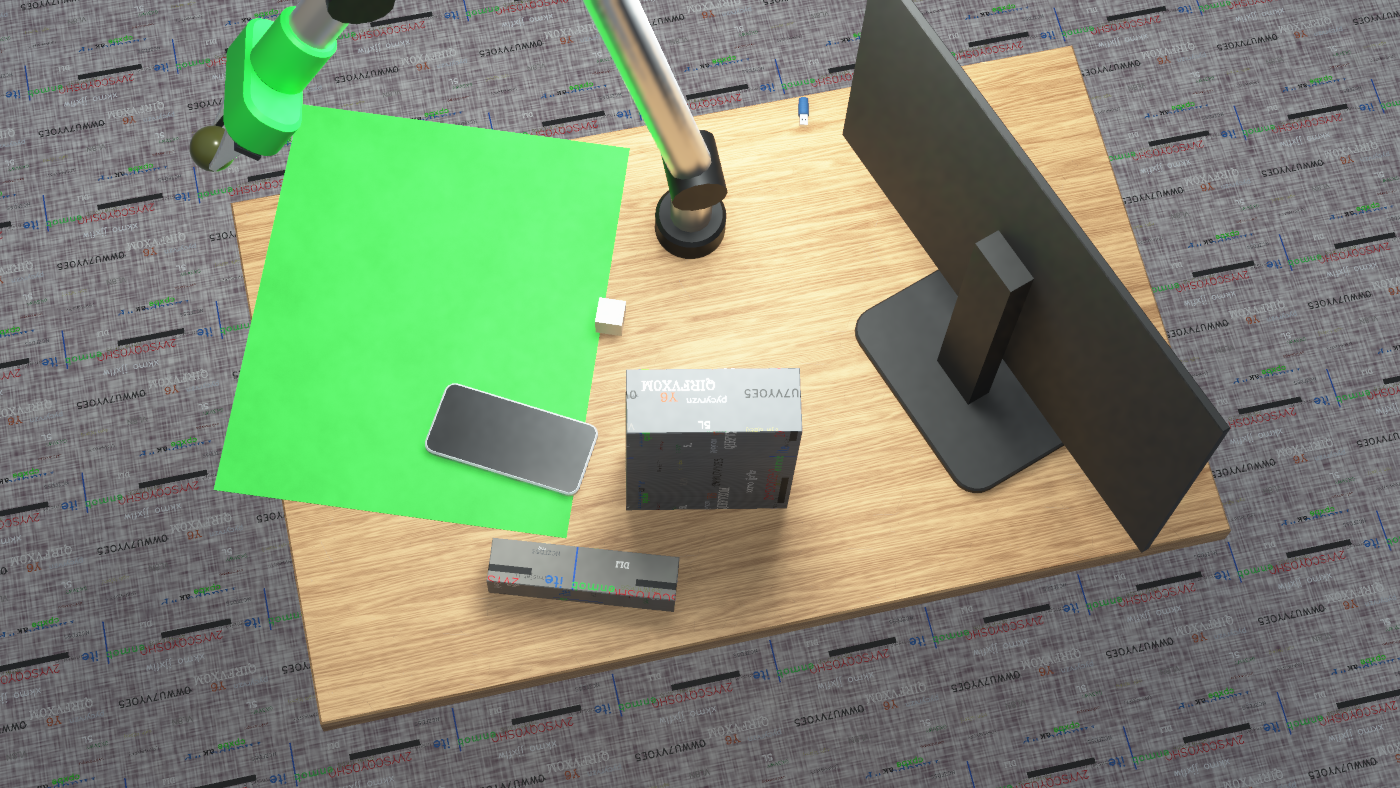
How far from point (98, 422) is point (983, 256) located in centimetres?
159.9

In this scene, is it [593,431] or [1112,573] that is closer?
[593,431]

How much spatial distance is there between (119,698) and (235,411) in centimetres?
94.6

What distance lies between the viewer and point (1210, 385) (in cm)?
329.1

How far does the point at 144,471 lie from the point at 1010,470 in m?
1.41

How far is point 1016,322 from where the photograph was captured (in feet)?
6.99

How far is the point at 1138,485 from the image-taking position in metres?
2.07

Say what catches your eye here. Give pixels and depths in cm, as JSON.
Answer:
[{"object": "phone", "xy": [511, 439], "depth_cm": 226.0}, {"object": "box", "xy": [711, 438], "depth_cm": 206.8}]

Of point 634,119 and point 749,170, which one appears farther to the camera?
point 634,119

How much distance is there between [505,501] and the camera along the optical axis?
224.5 centimetres

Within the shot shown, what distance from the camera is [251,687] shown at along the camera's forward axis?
10.127 feet

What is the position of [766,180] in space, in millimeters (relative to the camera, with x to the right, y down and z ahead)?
(68, -219, 2383)

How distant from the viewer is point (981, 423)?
2.28 meters

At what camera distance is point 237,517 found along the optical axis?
10.412 ft

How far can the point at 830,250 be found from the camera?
2.36 meters

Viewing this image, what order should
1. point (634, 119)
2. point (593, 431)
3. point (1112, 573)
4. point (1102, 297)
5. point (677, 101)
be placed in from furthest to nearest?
point (634, 119)
point (1112, 573)
point (593, 431)
point (677, 101)
point (1102, 297)

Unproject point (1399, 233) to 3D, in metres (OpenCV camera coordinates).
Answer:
(1.019, -0.234, 3.389)

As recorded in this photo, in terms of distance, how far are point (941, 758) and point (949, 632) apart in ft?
0.57
